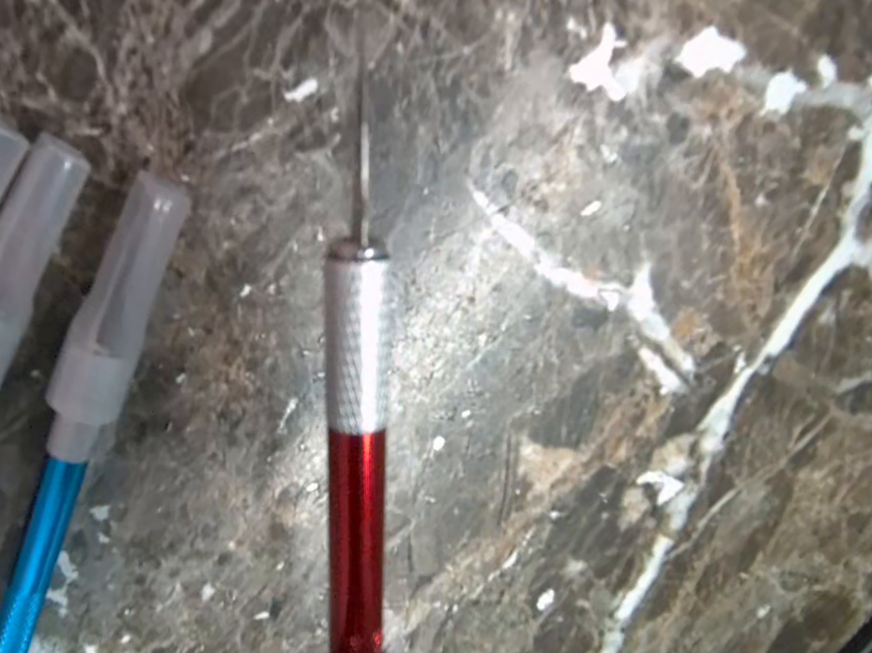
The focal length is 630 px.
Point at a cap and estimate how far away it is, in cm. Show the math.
Pixel: (100, 351)
Opposite edges: (63, 460), (159, 178)
Size in pixels = √((159 - 63)² + (460 - 178)²) = 298 px
Actual size ≈ 4.9 cm
Depth = focal length × actual size / size in pixels = 630 × 4.9 / 298 = 10.4 cm
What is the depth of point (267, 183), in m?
0.12
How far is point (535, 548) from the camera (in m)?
0.15
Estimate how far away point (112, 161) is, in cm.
10.9
